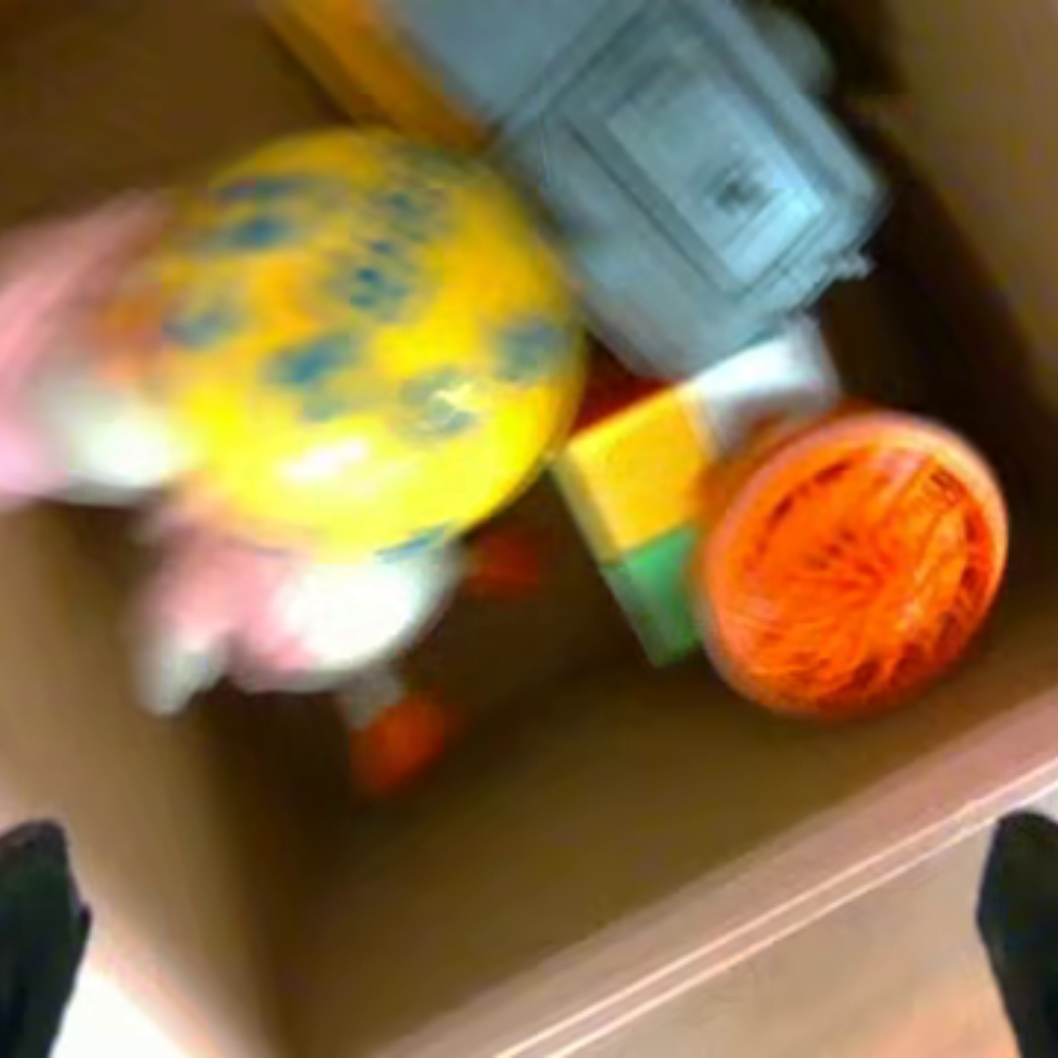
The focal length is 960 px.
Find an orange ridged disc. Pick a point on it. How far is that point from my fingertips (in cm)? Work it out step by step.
Where the fingertips would meet: pixel (532, 869), depth ≈ 9.5 cm
Orange ridged disc: pixel (856, 559), depth ≈ 16.9 cm
Ahead = object depth - fingertip depth = 16.9 - 9.5 = 7.4 cm
Right of the fingertips ≈ 5.7 cm
Down from the fingertips ≈ -2.9 cm
Straight-line distance = √(ahead² + right² + down²) = √(7.4² + 5.7² + (-2.9)²) = 9.8 cm
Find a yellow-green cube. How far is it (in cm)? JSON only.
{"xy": [645, 483], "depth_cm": 17.7}
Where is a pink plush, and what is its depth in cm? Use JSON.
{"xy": [10, 398], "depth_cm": 16.2}
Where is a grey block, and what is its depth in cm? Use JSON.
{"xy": [671, 163], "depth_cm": 14.0}
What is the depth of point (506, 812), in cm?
20.6
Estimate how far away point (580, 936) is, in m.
0.164
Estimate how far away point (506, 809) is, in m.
0.207
